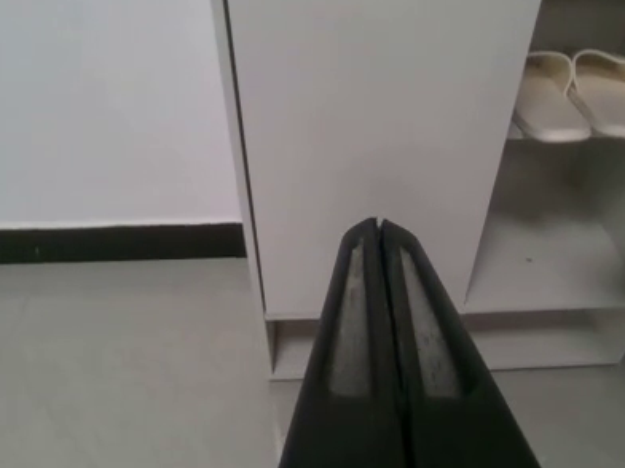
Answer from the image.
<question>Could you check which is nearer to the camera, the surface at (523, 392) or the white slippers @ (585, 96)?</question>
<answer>That would be the white slippers @ (585, 96).</answer>
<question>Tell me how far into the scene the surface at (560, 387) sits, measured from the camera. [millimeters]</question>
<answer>About 790 mm.</answer>
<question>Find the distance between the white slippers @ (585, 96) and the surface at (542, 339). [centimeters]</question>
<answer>Close to 39.3 cm.</answer>
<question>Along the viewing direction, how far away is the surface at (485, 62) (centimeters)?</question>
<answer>Around 47.6 cm.</answer>
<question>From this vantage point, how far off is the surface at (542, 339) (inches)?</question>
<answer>It's roughly 32.5 in from the lens.</answer>
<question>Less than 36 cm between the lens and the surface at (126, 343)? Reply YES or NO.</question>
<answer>NO</answer>
